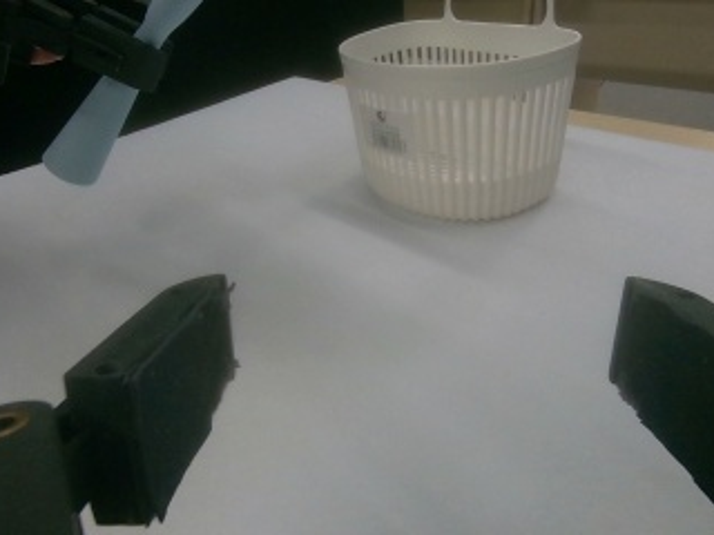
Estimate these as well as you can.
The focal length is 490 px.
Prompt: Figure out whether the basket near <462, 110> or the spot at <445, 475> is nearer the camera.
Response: the spot at <445, 475>

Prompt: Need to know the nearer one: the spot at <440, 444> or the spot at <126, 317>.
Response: the spot at <440, 444>

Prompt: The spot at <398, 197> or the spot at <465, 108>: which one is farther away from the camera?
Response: the spot at <398, 197>

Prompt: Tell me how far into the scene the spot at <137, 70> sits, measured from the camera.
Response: 0.252 m

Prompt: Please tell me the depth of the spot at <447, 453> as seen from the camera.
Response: 0.187 m

